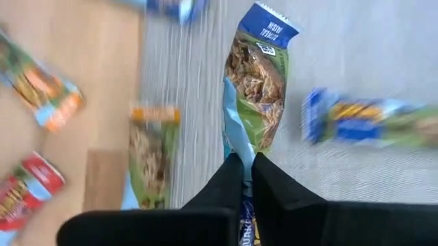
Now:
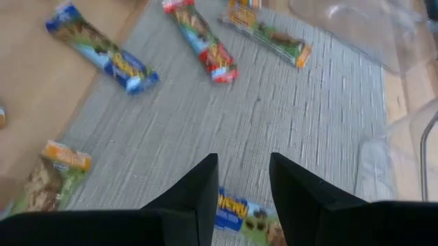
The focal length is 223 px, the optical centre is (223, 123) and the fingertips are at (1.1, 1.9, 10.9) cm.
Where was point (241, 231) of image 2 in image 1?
[383, 137]
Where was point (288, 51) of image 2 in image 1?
out of view
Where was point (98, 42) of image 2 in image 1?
out of view
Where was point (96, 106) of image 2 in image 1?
[157, 53]
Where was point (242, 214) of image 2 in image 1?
[379, 117]
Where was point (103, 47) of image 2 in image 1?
out of view
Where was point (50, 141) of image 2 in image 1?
[132, 102]
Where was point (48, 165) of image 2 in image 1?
[142, 126]
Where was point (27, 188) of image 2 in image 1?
[134, 154]
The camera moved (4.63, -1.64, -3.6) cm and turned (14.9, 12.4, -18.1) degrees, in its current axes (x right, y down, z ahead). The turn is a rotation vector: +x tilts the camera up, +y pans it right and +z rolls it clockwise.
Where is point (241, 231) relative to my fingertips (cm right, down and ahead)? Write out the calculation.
Match in image 1: (383, 137)
Lens distortion: small
Corrected for the turn = (383, 137) rotated by (-14.9, -12.4, 18.1) degrees = (308, 232)
Disparity in x = 308 - 241 = 67 px
Pixels from centre = 308 - 223 = 85 px
Depth = (focal length × move right - pixels from centre × move ahead) / disparity = (223 × 4.63 - 85 × (-3.6)) / 67 = (1032.49 - (-306)) / 67 = 1338.49 / 67 = 20.0 cm
Right of the camera = (x - centre x) × depth / focal length = (241 - 223) × 20.0 / 223 = 1.6 cm
Down from the camera = (y - centre y) × depth / focal length = (231 - 123) × 20.0 / 223 = 9.7 cm
From the fingertips = (right, down, depth) - fingertips = (1.6, 9.7, 20.0) - (1.1, 1.9, 10.9) = (0.5, 7.8, 9.1) cm
Between the fingers? no
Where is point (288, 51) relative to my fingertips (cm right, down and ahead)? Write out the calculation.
Match in image 1: out of view, so can't triangulate
Depth by eye ≈ 31.1 cm
Right of the camera = (x - centre x) × depth / focal length = (288 - 223) × 31.1 / 223 = 9.1 cm
Down from the camera = (y - centre y) × depth / focal length = (51 - 123) × 31.1 / 223 = -10.0 cm
From the fingertips = (right, down, depth) - fingertips = (9.1, -10.0, 31.1) - (1.1, 1.9, 10.9) = (8.0, -11.9, 20.2) cm
Between the fingers? no
